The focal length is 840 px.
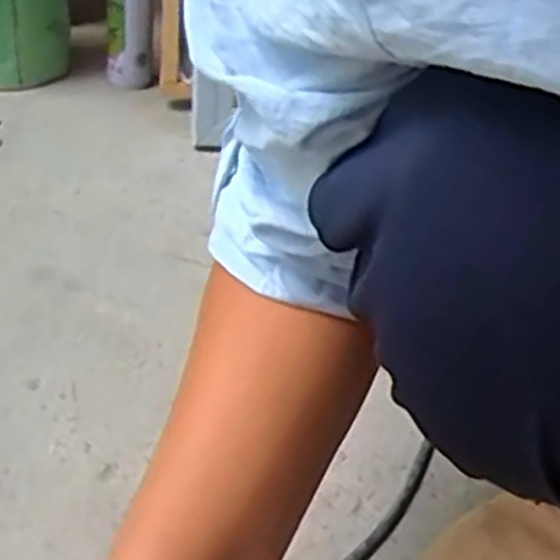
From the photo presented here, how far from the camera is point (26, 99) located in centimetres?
94.7

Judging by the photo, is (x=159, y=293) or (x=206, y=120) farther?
(x=206, y=120)

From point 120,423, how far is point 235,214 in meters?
0.248

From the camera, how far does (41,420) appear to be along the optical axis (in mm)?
563

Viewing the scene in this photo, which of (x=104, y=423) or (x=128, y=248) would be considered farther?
(x=128, y=248)

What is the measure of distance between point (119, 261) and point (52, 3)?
38.2cm

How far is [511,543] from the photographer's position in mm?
456

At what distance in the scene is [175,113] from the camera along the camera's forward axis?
3.014 ft

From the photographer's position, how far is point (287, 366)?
34.7cm

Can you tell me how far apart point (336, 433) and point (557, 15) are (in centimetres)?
25.6

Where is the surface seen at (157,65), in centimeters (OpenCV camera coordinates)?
(-14.0, -24.6, 97.6)

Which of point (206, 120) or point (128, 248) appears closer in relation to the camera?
point (128, 248)

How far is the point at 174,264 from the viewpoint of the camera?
2.375ft

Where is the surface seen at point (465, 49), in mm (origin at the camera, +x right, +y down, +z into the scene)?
(34, -42, 152)

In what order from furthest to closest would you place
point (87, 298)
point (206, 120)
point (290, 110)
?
point (206, 120)
point (87, 298)
point (290, 110)

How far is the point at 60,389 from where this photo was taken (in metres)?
0.586

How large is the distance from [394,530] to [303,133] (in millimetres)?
347

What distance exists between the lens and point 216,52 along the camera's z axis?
247 mm

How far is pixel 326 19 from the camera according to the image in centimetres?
19.1

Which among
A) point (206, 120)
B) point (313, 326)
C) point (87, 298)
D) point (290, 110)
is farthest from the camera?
point (206, 120)

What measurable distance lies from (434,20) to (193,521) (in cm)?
21.1

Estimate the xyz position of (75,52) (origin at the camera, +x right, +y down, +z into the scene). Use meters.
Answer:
(-0.241, -0.270, 1.014)

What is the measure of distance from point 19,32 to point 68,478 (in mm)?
569
